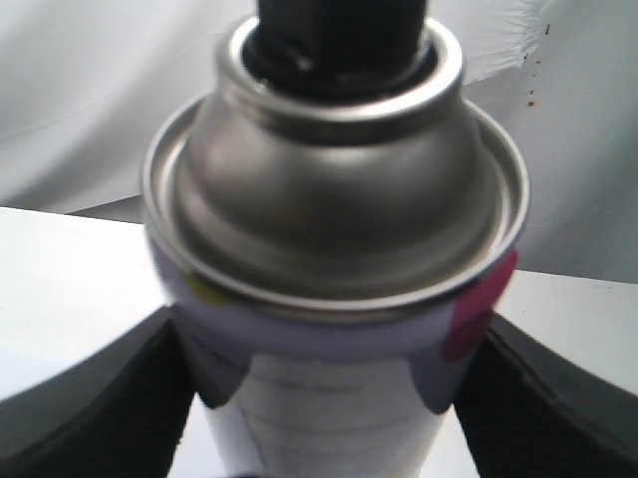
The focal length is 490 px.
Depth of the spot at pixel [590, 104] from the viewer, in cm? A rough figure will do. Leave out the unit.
79
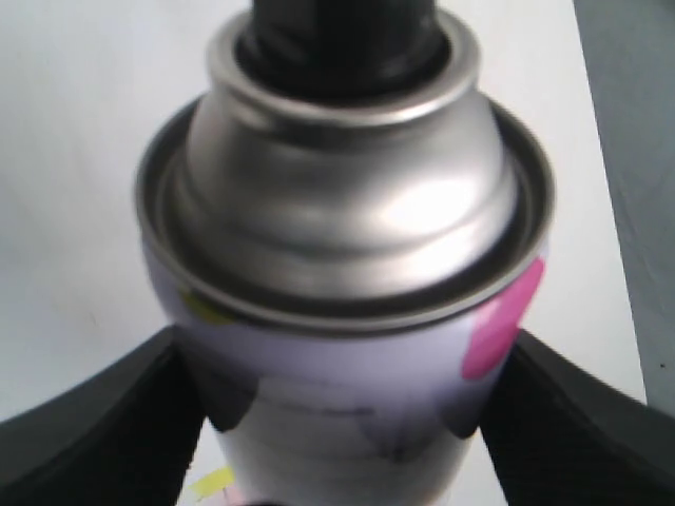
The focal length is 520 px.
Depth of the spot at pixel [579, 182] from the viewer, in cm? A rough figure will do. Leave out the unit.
46
